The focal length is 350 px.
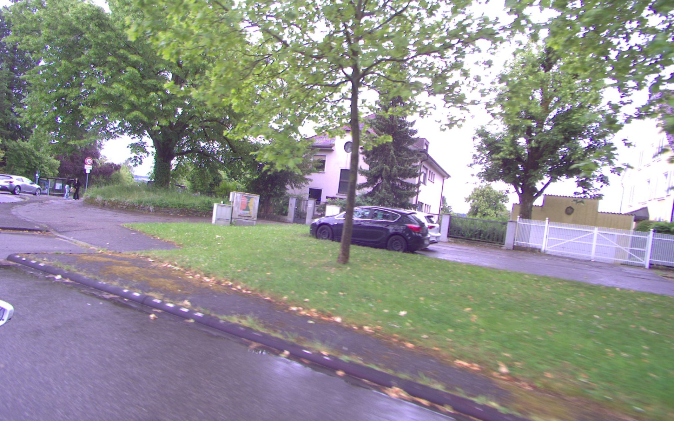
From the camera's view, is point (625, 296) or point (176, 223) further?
point (176, 223)

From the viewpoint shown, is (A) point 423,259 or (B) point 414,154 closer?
(A) point 423,259

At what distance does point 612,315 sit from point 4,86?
69351 millimetres

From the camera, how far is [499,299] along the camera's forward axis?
621cm

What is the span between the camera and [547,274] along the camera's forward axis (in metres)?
10.2

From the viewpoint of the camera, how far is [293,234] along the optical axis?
1233 centimetres

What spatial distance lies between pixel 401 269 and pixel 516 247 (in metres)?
13.1

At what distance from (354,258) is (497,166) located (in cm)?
1459

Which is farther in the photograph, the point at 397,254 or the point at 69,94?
the point at 69,94

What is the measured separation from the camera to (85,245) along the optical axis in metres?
8.82

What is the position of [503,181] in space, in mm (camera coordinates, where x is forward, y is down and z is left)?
(21406, -2315, -10210)

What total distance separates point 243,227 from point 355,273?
743 centimetres

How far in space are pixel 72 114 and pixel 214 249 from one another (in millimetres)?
15794

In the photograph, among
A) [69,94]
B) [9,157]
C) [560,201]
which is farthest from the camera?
[9,157]

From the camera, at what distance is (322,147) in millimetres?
31142

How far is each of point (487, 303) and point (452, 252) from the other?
7899mm

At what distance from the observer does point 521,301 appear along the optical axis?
6.18m

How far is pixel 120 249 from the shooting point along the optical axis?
8.76 meters

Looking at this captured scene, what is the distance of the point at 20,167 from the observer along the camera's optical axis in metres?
47.9

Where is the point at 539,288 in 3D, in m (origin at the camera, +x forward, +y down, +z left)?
(7.44, 1.41, -4.31)

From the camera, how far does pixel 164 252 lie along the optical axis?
8.20 m

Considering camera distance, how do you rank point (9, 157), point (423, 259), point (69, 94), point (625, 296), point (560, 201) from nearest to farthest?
point (625, 296)
point (423, 259)
point (69, 94)
point (560, 201)
point (9, 157)

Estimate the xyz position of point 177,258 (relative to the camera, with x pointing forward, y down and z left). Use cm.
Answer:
(747, 81, 347)
